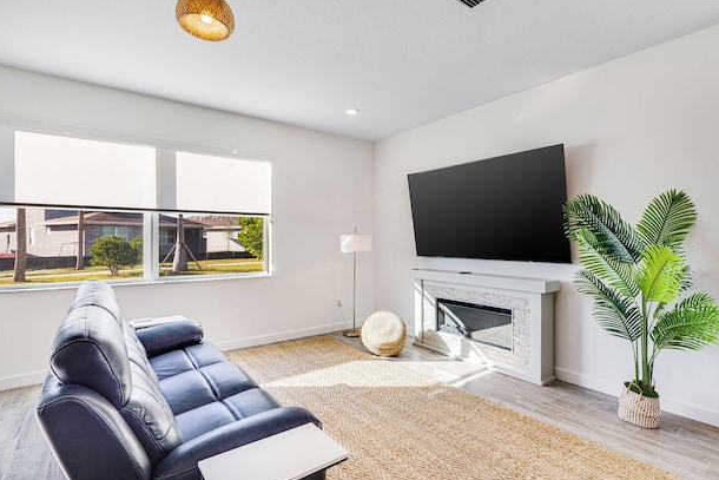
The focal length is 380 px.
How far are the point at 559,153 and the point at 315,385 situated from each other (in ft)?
9.38

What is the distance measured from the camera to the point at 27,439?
245 centimetres

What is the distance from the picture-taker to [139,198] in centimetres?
379

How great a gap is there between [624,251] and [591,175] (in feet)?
2.61

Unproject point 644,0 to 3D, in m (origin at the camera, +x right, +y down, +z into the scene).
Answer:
(1.70, -1.43, 2.26)

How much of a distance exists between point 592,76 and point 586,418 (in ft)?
8.82

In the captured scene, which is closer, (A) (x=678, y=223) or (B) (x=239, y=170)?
(A) (x=678, y=223)

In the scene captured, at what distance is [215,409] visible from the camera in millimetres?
1882

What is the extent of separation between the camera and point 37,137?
3.30 m

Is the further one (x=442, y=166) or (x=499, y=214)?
(x=442, y=166)

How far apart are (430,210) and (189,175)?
106 inches

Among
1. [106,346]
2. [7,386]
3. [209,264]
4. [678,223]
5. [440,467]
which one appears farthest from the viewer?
[209,264]

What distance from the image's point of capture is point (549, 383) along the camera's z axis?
3.30m

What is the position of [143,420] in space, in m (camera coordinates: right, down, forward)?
(-0.71, 0.59, 1.26)

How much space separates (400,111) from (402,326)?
2345 millimetres

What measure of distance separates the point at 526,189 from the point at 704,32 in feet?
5.05

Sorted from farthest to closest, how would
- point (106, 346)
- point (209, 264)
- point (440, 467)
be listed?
point (209, 264) > point (440, 467) > point (106, 346)

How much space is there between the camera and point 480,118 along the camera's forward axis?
402 centimetres

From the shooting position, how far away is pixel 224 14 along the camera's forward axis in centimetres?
170

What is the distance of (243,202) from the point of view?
442 cm

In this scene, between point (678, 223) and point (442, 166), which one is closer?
point (678, 223)

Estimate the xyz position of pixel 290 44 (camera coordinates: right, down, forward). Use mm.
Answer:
(-500, -1420, 2755)

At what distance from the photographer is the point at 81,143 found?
138 inches
